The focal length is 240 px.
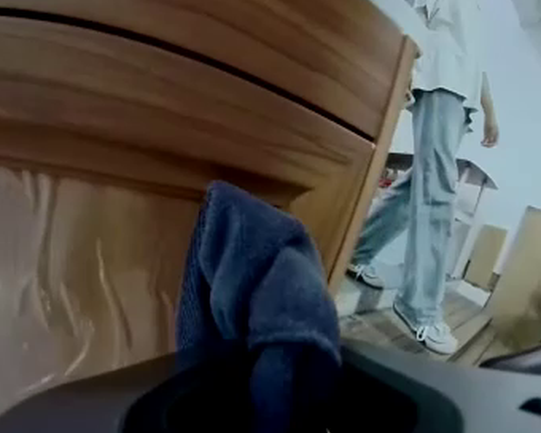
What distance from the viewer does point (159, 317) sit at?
0.361 ft

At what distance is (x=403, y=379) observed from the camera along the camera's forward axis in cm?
5.2

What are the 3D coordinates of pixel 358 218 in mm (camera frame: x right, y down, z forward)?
(52, 1, 137)

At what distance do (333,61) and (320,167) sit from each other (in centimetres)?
5.2

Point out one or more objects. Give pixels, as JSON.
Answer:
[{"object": "person", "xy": [446, 137]}]

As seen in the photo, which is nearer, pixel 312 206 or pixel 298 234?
pixel 298 234

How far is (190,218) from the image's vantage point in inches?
4.02

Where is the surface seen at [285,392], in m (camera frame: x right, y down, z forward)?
(0.004, 0.054, 0.063)

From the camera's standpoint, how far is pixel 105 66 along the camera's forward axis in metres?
0.065

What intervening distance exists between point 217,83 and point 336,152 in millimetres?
65

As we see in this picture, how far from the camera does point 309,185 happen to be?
0.115m

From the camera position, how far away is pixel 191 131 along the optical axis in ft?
0.279

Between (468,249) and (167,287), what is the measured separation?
2.128 m

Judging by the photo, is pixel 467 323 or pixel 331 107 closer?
pixel 331 107

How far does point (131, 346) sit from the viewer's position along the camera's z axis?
10.7 cm

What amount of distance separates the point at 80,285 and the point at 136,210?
1.71 inches

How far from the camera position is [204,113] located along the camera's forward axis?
8.5cm

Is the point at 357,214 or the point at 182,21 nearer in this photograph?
the point at 182,21
